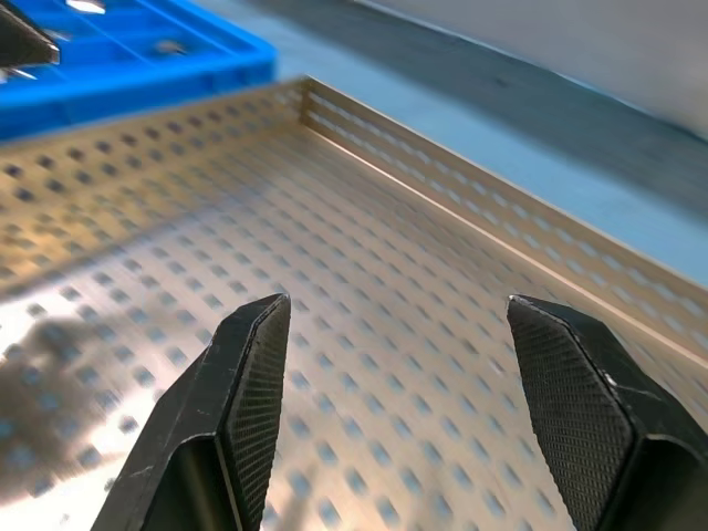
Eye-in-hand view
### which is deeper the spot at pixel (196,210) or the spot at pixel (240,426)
spot at pixel (196,210)

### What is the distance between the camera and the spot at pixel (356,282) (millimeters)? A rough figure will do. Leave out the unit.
241

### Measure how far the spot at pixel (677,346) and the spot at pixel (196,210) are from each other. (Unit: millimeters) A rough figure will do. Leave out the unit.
291

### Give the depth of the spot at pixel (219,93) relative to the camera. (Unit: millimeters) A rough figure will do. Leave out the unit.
290

